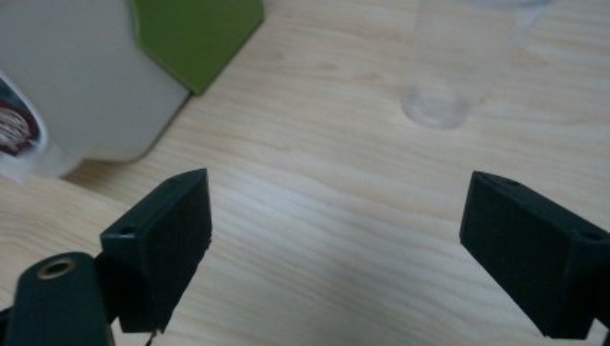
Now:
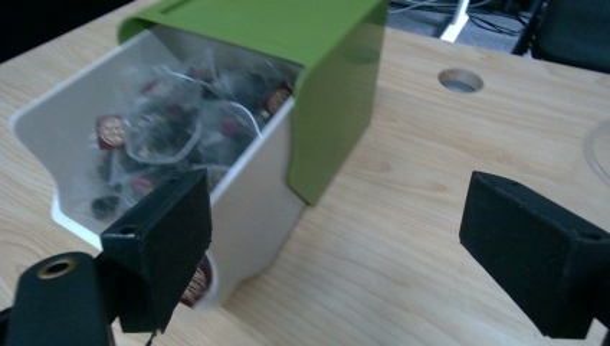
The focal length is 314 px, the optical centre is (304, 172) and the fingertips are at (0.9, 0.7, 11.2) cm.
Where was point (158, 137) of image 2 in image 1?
out of view
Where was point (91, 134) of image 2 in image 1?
out of view
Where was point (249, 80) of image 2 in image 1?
out of view
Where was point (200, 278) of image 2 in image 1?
[21, 125]
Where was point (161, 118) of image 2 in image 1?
out of view
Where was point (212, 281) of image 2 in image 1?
[41, 133]
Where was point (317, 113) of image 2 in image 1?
out of view
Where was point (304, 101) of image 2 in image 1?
out of view
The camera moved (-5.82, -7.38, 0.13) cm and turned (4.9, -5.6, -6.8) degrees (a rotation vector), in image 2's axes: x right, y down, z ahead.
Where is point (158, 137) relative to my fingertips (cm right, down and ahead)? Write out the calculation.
Same point in image 1: out of view, so can't triangulate
Estimated depth ~ 16.2 cm
Right of the camera = (x - centre x) * depth / focal length = (158 - 304) * 16.2 / 314 = -7.5 cm
Down from the camera = (y - centre y) * depth / focal length = (137 - 172) * 16.2 / 314 = -1.8 cm
From the fingertips = (right, down, depth) - fingertips = (-7.5, -1.8, 16.2) - (0.9, 0.7, 11.2) = (-8.4, -2.5, 5.0) cm
Between the fingers? no
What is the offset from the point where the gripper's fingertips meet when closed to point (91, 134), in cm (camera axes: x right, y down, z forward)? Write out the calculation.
Same point in image 1: out of view, so can't triangulate
Estimated depth ~ 20.4 cm
Right of the camera ~ -14.0 cm
Down from the camera ~ -2.5 cm
From the fingertips = (right, down, depth) - fingertips = (-14.0, -2.5, 20.4) - (0.9, 0.7, 11.2) = (-14.9, -3.2, 9.2) cm
Between the fingers? no
